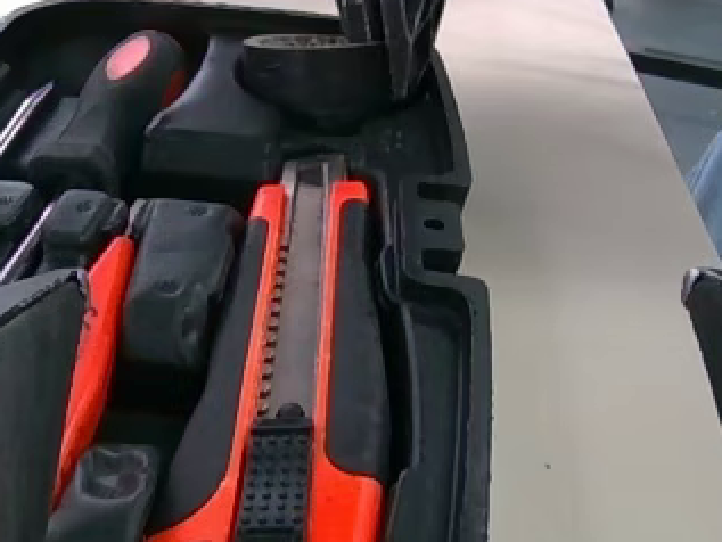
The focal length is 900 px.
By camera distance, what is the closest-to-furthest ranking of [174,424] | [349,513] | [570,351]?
[349,513] → [174,424] → [570,351]

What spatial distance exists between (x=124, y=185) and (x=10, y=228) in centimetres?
3.6

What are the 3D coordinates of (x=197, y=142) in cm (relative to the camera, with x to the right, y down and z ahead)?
(-4.2, -3.3, 23.1)

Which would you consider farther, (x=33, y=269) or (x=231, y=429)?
(x=33, y=269)

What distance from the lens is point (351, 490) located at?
0.147 m

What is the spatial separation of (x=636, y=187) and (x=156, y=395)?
0.542 ft

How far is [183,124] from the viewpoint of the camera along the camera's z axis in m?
0.235

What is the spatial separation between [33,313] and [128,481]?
0.232ft

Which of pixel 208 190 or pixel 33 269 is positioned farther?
pixel 208 190

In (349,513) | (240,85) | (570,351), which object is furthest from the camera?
(240,85)

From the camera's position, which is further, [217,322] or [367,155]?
[367,155]

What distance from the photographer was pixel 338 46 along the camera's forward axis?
0.831 ft

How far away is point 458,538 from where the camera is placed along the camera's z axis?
0.137m

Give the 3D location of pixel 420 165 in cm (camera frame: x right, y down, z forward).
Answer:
(1.5, -2.7, 23.4)

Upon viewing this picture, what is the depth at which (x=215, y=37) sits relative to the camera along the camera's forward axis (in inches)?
11.00

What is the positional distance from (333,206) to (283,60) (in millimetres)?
57

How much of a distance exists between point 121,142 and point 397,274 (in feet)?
0.277

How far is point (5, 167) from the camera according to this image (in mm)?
224

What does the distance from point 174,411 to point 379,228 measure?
2.57 inches

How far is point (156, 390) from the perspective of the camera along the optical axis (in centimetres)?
17.5

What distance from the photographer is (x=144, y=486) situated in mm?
149

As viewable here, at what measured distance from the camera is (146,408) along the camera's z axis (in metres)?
0.176

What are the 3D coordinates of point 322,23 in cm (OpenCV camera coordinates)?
(-1.2, -7.7, 27.9)
